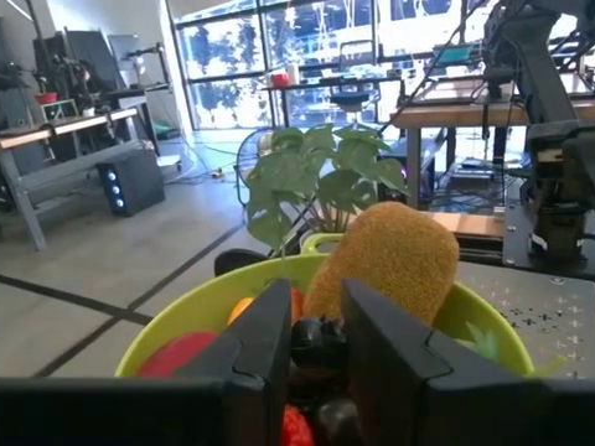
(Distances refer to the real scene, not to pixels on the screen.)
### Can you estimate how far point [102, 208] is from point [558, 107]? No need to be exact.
404 cm

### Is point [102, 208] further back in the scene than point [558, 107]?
yes

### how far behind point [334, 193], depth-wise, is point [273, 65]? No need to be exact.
406 cm

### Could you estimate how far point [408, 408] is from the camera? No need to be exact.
6 cm

